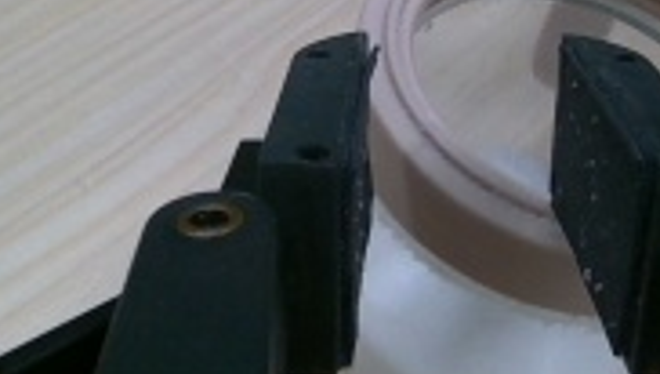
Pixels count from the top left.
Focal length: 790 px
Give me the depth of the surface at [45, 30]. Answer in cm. Approximately 25.2 cm.
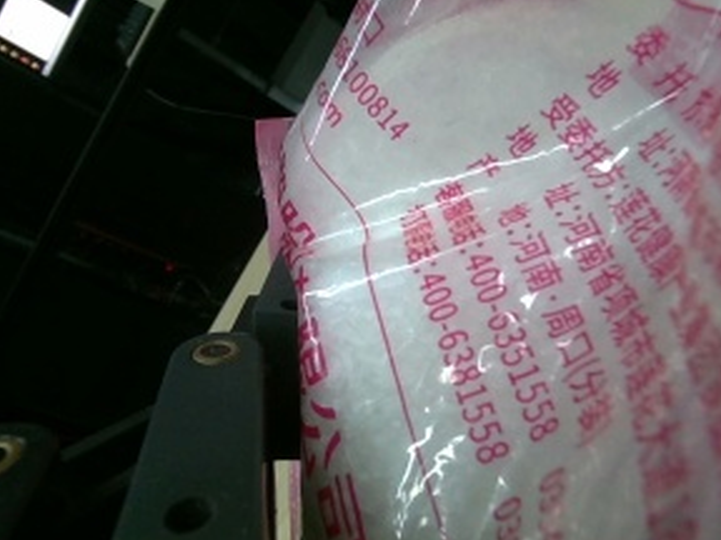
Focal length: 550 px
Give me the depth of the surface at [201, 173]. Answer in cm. Approximately 157.3 cm.
